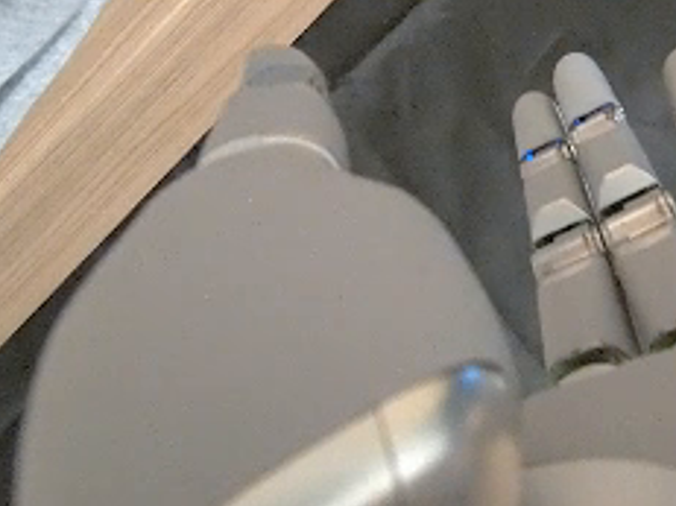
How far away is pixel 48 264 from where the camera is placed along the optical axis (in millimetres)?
565

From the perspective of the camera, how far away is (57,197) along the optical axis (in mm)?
479

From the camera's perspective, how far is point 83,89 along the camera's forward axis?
1.286 feet

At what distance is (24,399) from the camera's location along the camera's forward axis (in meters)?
0.629

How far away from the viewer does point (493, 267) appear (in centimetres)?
51.7

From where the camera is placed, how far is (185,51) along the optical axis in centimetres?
44.0

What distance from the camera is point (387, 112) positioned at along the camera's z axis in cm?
53.1

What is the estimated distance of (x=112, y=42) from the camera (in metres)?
0.376

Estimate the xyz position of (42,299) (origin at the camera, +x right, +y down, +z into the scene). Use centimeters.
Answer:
(-22.6, 3.1, 61.3)

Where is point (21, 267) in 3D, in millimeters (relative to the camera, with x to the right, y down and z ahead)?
(-210, 6, 533)

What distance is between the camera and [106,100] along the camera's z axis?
421 mm
